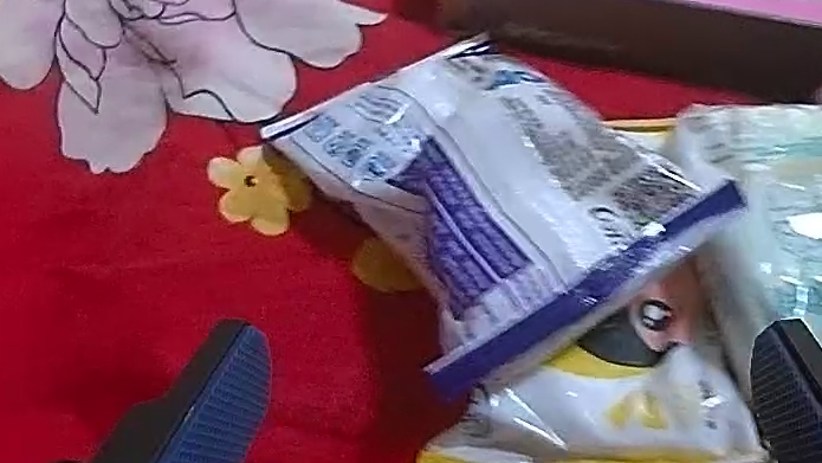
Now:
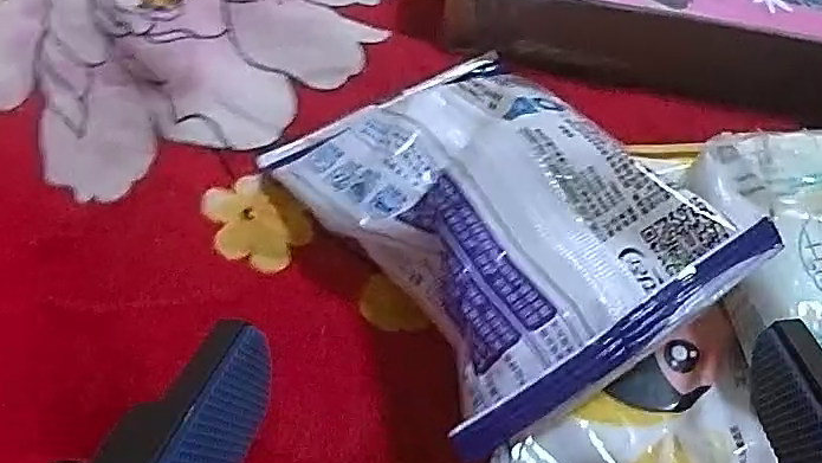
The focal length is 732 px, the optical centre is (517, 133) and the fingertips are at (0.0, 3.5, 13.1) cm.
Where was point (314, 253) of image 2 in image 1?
[311, 218]
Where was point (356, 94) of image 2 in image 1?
[354, 71]
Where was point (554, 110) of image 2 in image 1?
[533, 82]
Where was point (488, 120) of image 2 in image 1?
[473, 91]
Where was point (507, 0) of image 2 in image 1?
out of view
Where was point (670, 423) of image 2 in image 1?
[641, 377]
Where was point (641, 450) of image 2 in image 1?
[614, 401]
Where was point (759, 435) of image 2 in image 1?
[732, 396]
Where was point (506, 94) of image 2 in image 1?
[490, 68]
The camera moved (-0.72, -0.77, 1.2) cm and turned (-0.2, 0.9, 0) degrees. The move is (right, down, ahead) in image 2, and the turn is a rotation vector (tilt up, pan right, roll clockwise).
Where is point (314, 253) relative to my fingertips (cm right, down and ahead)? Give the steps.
Same point in image 1: (311, 218)
Lens distortion: small
Corrected for the turn = (311, 218) rotated by (0.2, -0.9, 0) degrees = (299, 216)
Parallax in y = 216 - 253 = -37 px
Pixels from centre = 216 - 133 = 83 px
Depth = (focal length * move down - pixels from centre * move ahead) / parallax = (732 * (-0.77) - 83 * 1.2) / (-37) = (-563.64 - 99.6) / (-37) = -663.24 / (-37) = 17.9 cm
Right of the camera ~ -5.2 cm
Down from the camera ~ 3.1 cm
Offset = (right, down, depth) - fingertips = (-5.2, 3.1, 17.9) - (0.0, 3.5, 13.1) = (-5.2, -0.4, 4.8) cm
Would the fingertips close on that exact spot? no
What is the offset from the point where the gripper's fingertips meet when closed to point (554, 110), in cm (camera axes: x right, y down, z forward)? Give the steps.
Same point in image 1: (533, 82)
Lens distortion: small
Corrected for the turn = (533, 82) rotated by (0.2, -0.9, 0) degrees = (522, 79)
Parallax in x = 522 - 554 = -32 px
Pixels from centre = 522 - 517 = 5 px
Depth = (focal length * move right - pixels from centre * move ahead) / parallax = (732 * (-0.72) - 5 * 1.2) / (-32) = (-527.04 - 6) / (-32) = -533.04 / (-32) = 16.7 cm
Right of the camera = (x - centre x) * depth / focal length = (554 - 517) * 16.7 / 732 = 0.8 cm
Down from the camera = (y - centre y) * depth / focal length = (110 - 133) * 16.7 / 732 = -0.5 cm
Offset = (right, down, depth) - fingertips = (0.8, -0.5, 16.7) - (0.0, 3.5, 13.1) = (0.8, -4.0, 3.6) cm
Would the fingertips close on that exact spot? no
